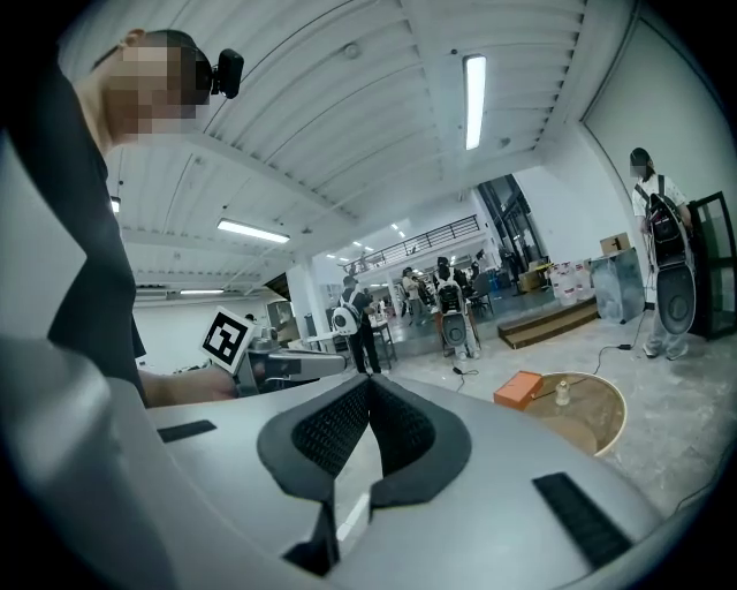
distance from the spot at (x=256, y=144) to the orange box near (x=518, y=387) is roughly 2.74 m
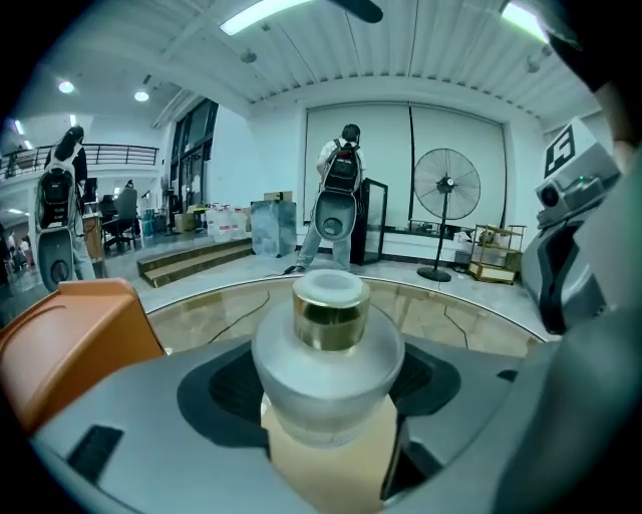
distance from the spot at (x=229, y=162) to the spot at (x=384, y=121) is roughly 3.08 m
